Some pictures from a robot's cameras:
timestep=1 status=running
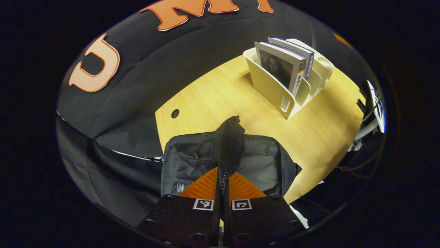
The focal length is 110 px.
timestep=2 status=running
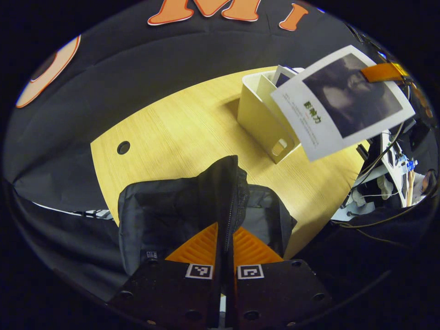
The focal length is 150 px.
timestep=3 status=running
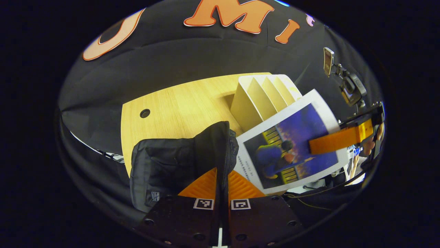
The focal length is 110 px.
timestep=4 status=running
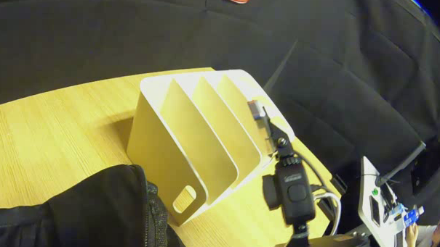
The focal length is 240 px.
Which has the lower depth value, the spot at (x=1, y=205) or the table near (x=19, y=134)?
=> the spot at (x=1, y=205)
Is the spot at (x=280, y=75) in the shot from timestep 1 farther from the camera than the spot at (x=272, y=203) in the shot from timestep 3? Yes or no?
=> yes
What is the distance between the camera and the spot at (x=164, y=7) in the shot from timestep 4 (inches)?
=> 21.2 inches
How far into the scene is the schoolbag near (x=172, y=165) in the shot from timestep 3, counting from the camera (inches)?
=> 12.4 inches
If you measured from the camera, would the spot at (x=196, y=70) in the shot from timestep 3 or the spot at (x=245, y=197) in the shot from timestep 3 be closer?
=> the spot at (x=245, y=197) in the shot from timestep 3
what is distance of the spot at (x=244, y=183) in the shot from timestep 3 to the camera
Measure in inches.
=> 3.9 inches
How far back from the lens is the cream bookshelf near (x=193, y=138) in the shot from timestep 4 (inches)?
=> 16.7 inches
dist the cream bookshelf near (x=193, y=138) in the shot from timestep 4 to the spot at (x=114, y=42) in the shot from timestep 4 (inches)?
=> 14.4 inches
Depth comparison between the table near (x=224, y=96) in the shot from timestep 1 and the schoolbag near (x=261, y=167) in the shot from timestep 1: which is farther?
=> the table
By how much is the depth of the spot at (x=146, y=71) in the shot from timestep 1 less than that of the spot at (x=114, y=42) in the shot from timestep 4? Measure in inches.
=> 6.8 inches
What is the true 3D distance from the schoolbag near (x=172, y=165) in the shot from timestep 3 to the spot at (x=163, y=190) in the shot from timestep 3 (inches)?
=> 4.0 inches
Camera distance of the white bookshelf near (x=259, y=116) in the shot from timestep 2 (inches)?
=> 14.6 inches
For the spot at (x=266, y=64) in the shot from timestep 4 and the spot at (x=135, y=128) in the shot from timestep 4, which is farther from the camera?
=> the spot at (x=266, y=64) in the shot from timestep 4
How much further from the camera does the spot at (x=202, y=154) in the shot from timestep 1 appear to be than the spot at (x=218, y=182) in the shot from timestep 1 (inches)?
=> 10.6 inches
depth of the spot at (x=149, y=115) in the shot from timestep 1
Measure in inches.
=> 25.5 inches
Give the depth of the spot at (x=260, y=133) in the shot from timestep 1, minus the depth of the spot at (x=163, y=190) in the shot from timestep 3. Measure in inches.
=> 4.4 inches
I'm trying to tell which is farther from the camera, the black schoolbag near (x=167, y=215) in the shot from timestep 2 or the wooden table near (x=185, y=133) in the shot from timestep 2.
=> the wooden table
